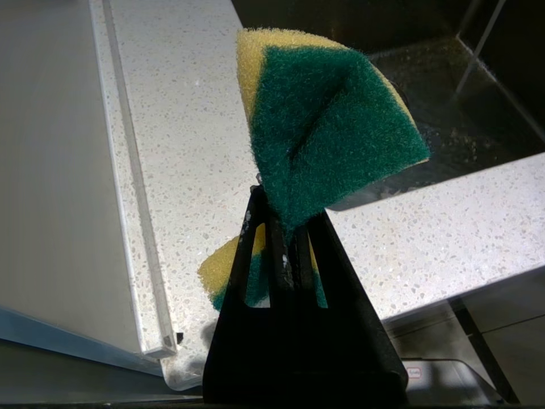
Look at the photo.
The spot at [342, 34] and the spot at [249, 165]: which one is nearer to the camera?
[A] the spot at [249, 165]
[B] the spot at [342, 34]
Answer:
A
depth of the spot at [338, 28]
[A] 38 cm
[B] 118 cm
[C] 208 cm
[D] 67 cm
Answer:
D
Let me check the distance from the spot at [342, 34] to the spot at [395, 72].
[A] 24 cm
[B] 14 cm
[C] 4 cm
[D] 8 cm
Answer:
B
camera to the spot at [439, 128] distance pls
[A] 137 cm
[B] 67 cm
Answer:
B
